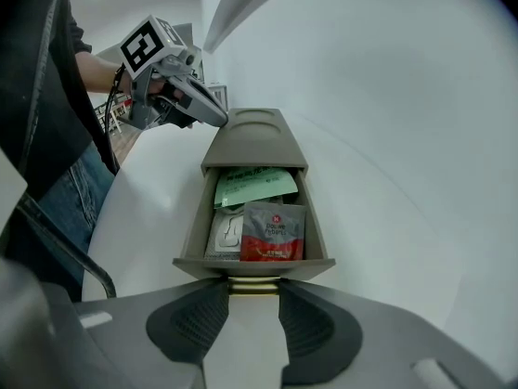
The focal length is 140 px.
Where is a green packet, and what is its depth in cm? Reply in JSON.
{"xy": [252, 186], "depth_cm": 14.5}
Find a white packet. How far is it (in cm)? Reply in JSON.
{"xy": [226, 234], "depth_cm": 13.6}
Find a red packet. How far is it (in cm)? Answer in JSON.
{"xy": [273, 234], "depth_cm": 13.1}
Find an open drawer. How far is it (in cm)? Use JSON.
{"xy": [252, 265], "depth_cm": 9.9}
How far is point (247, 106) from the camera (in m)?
0.984
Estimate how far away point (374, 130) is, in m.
0.251
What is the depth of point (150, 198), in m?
0.209
